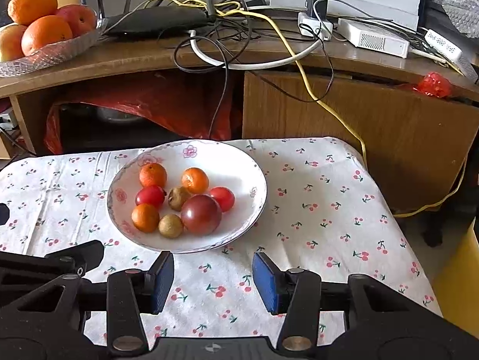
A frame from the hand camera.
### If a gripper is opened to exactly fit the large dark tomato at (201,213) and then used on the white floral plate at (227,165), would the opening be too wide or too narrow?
too narrow

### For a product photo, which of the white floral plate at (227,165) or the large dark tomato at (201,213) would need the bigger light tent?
the white floral plate

